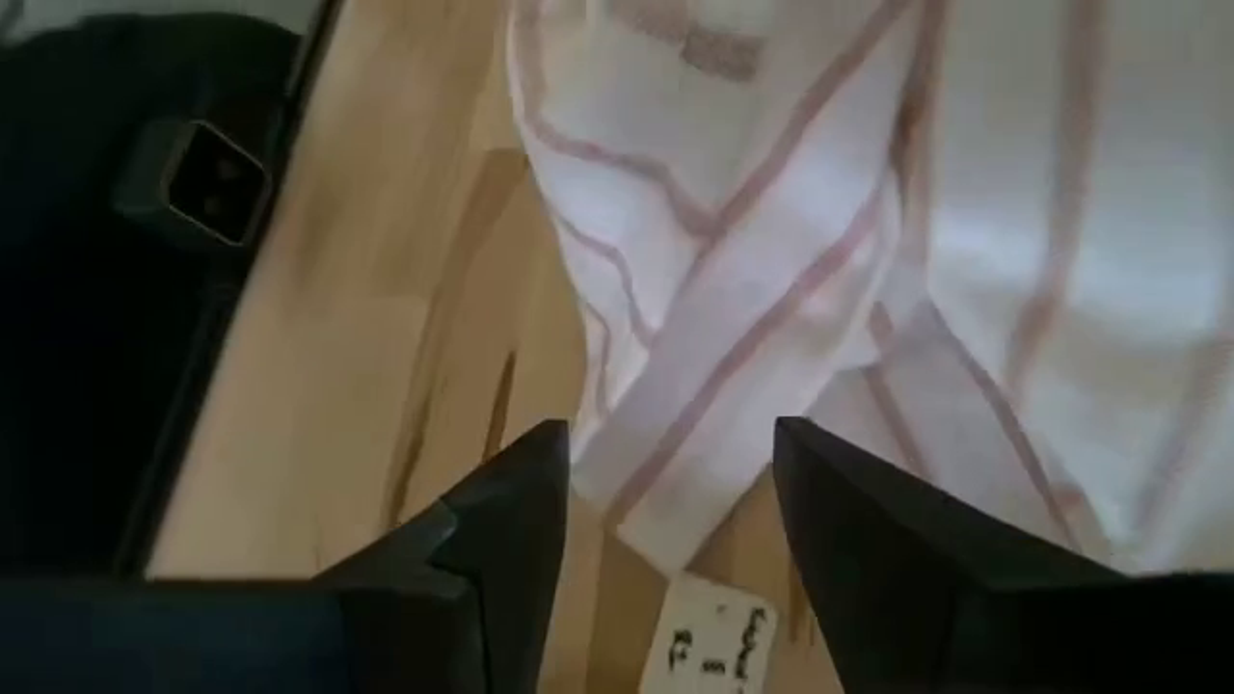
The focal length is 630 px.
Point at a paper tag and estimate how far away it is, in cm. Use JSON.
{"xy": [714, 639], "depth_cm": 19.5}
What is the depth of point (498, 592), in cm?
6.2
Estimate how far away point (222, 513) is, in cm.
25.4
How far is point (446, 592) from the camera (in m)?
0.05
